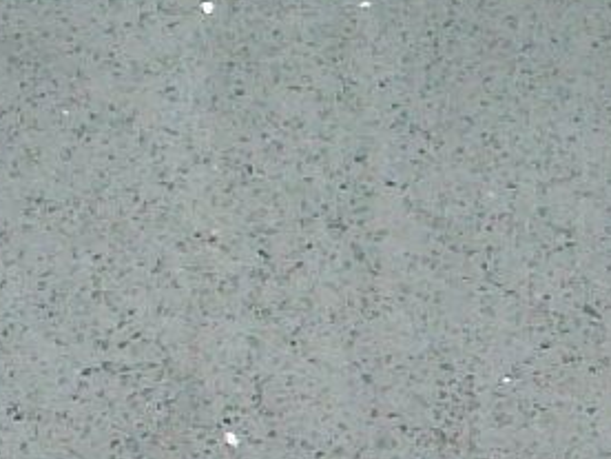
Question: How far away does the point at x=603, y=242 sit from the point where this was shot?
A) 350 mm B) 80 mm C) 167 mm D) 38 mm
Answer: A

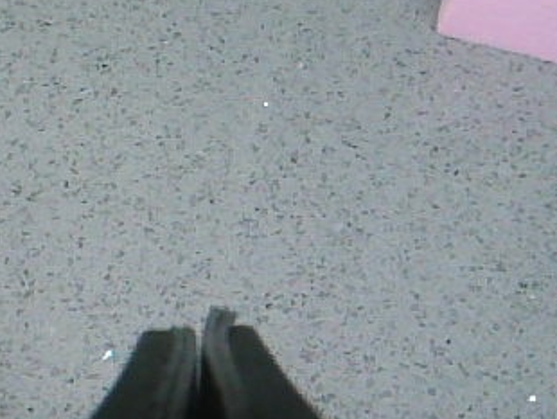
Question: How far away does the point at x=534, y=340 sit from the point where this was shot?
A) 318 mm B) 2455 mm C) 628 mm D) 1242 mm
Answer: A

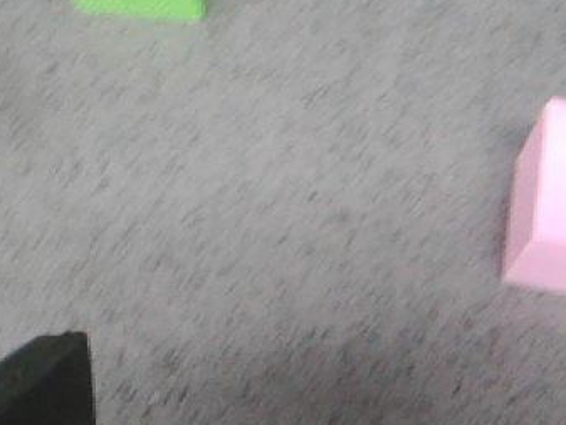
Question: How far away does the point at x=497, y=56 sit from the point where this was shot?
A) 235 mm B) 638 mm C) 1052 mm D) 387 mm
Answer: D

